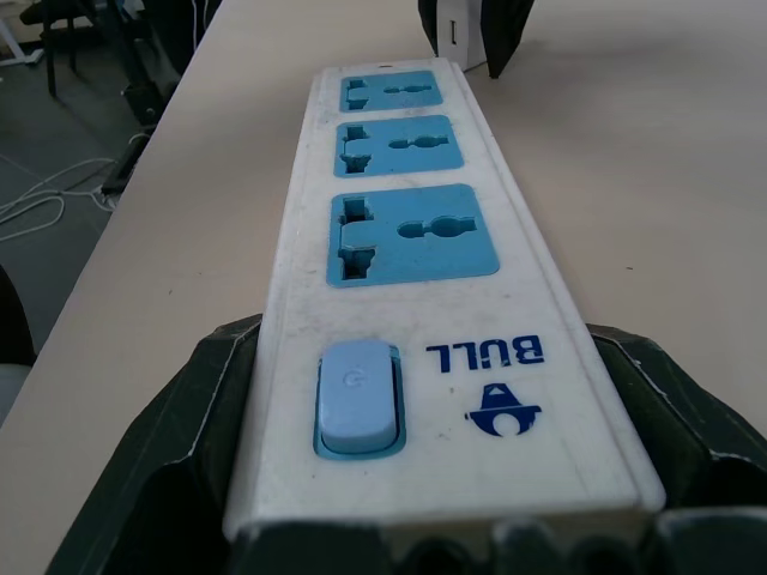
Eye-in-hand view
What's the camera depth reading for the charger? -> 223 millimetres
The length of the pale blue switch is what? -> 16 millimetres
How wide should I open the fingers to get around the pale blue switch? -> 10 millimetres
